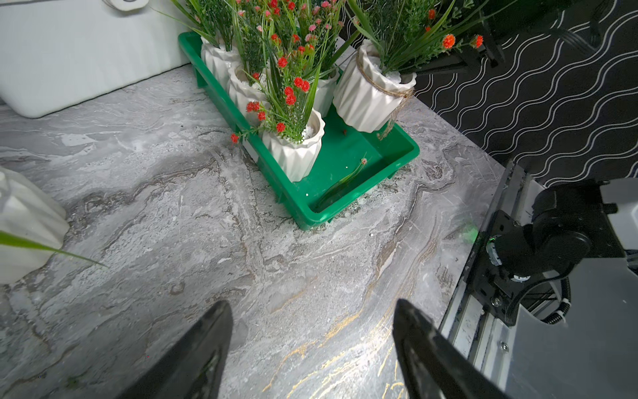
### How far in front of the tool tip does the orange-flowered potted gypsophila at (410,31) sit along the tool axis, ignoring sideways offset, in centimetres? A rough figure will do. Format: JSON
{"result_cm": 23}

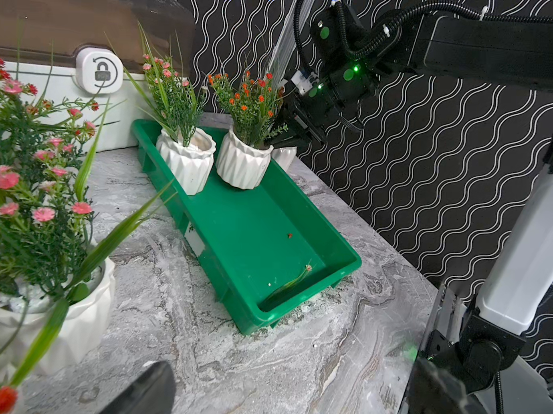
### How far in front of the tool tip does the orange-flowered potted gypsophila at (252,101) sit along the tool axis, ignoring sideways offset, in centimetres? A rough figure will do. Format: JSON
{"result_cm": 42}

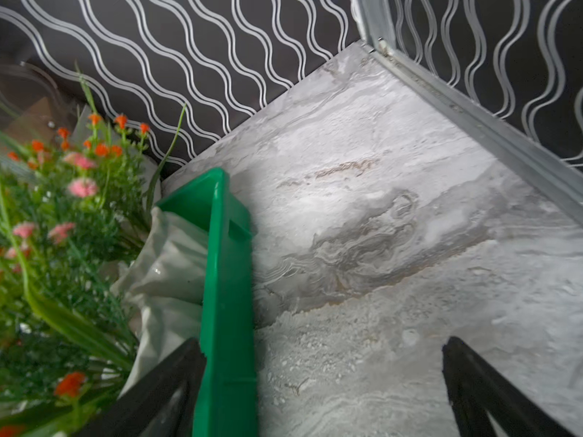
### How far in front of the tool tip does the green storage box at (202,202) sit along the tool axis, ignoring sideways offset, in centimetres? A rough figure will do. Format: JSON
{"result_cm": 19}

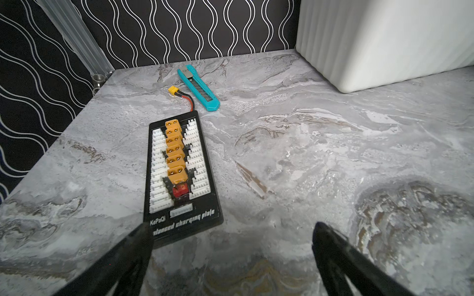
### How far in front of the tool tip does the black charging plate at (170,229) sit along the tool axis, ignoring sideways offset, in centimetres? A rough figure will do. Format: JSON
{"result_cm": 3}

